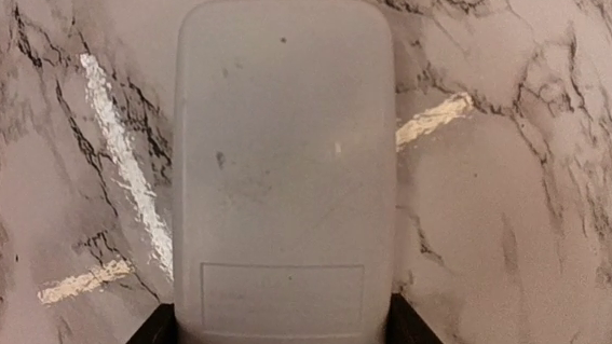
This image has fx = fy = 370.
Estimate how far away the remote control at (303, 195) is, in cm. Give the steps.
Actual span ≈ 5.1 cm
Edge pixels: (175, 195), (395, 195)
Span in the image = 395 - 175 = 220 px
Depth = focal length * actual span / span in the image = 370 * 5.1 / 220 = 8.6 cm
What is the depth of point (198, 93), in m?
0.085
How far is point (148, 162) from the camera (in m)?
0.104
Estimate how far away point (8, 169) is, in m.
0.106
